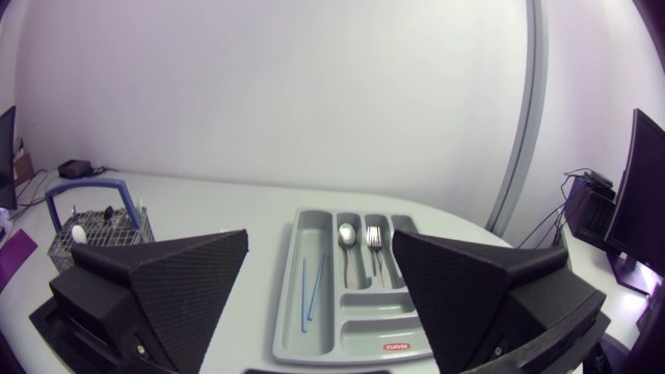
Query: is the drawer organizer at column 288, row 311 behind the point at column 514, row 142 depth-wise
Answer yes or no.
Result: no
Query: What distance is there between the spoon at column 346, row 234 and the drawer organizer at column 288, row 311 in cm?
Result: 23.9 cm
Query: Estimate depth: the point at column 480, row 223. Measure in cm.
Result: 86.4 cm
